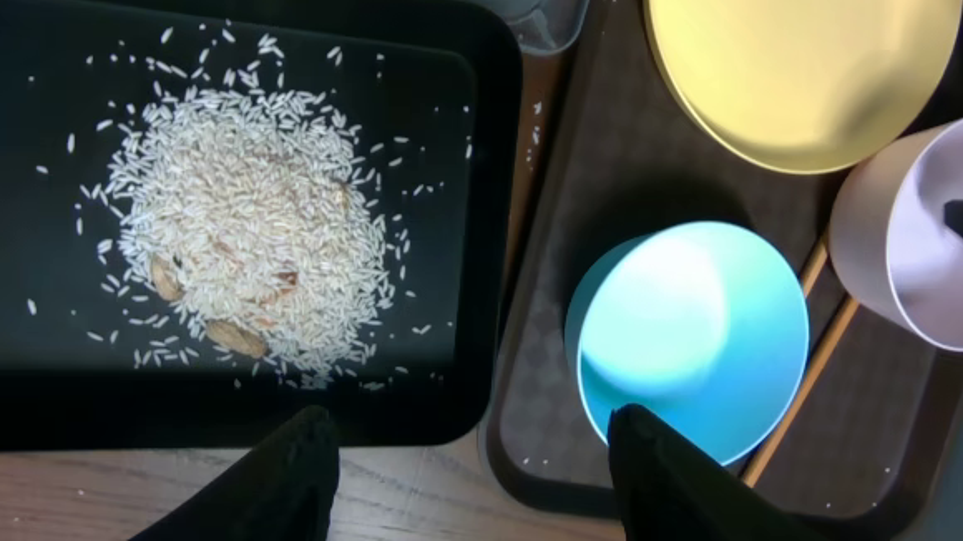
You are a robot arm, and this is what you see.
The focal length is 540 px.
Operator: How much reach is still needed along the approach axis to get level with the black tray located at (60, 394)?
Robot: 11.0 cm.
Operator: Which way is the black tray located at (60, 394), left or right of the gripper jaws?
Robot: Left.
